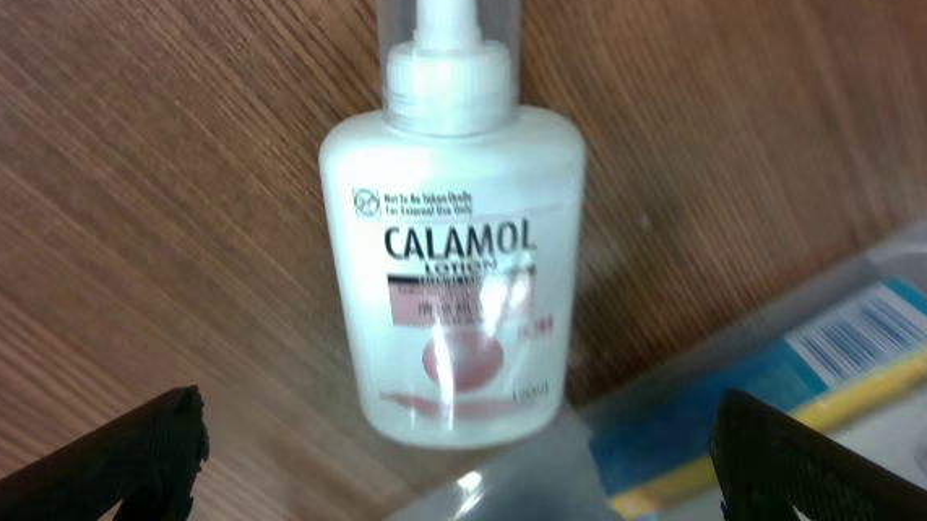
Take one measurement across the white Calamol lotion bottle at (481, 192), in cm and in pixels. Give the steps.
Physical span ~ 5.9 cm
Endpoints: (323, 192), (582, 192)
Span in pixels = 582 - 323 = 259 px
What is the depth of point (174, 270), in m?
0.155
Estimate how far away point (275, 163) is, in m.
0.141
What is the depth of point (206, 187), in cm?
14.3
